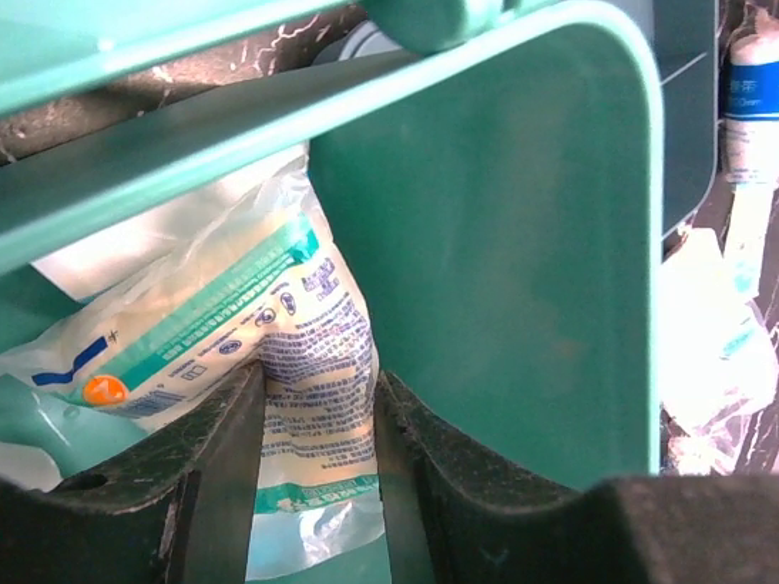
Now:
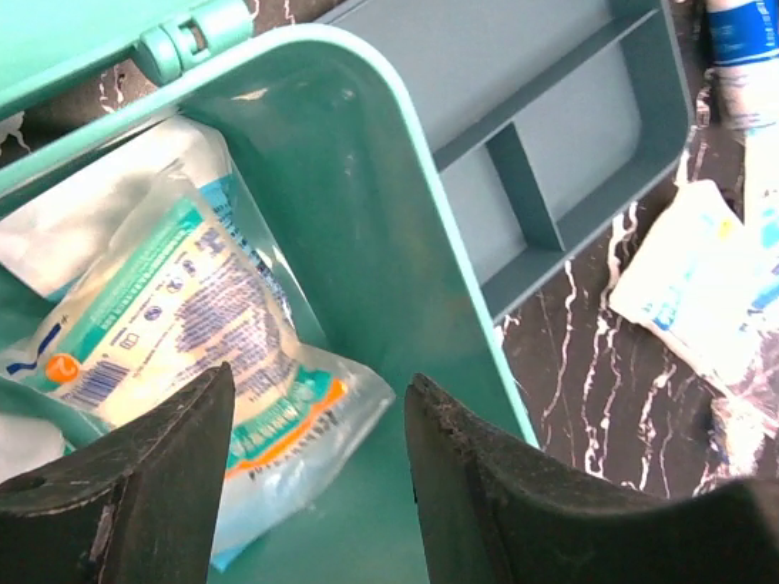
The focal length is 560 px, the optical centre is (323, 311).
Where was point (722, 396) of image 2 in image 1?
[684, 436]
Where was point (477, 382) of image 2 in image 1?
[602, 445]
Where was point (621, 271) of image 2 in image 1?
hidden
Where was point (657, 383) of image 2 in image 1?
hidden
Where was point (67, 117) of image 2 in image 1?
hidden
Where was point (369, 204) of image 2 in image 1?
[523, 231]
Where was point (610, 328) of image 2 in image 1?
hidden
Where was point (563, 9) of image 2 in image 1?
hidden
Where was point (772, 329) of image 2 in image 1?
[735, 376]
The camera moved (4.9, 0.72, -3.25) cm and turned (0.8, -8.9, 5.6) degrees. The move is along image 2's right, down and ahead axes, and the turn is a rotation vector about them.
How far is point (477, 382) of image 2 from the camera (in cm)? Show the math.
Match in image 1: (602, 445)
Lens distortion: small
Without the rotation = (602, 445) rotated by (-0.8, 8.9, -5.6) degrees = (736, 432)
Shift in x = 736 - 477 = 259 px
Pixels from centre = 736 - 323 = 413 px
Depth = (focal length * move right - pixels from centre * move ahead) / shift = (560 * 4.9 - 413 * (-3.25)) / 259 = (2744 - (-1342.25)) / 259 = 4086.25 / 259 = 15.8 cm
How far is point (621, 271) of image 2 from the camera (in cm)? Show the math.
Match in image 1: hidden, so can't triangulate
Estimated depth ≈ 33.9 cm
